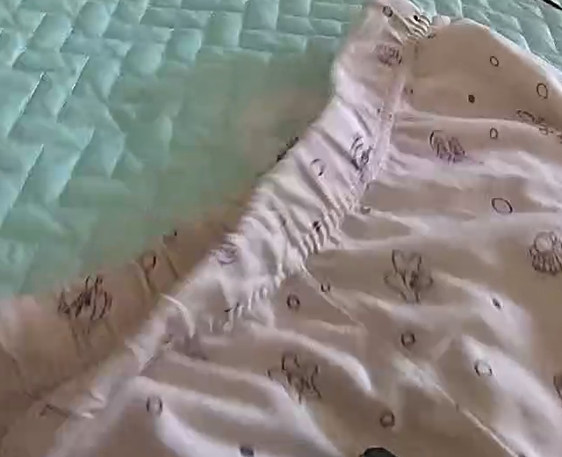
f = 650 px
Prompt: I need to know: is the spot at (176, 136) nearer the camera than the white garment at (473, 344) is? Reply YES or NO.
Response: NO

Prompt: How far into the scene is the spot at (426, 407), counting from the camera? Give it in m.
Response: 0.161 m

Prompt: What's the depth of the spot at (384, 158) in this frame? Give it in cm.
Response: 22.2 cm

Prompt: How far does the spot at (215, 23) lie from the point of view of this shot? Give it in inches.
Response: 11.3 in

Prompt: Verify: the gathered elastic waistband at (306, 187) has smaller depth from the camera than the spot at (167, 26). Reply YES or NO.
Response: YES

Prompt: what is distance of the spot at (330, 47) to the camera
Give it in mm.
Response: 280 mm

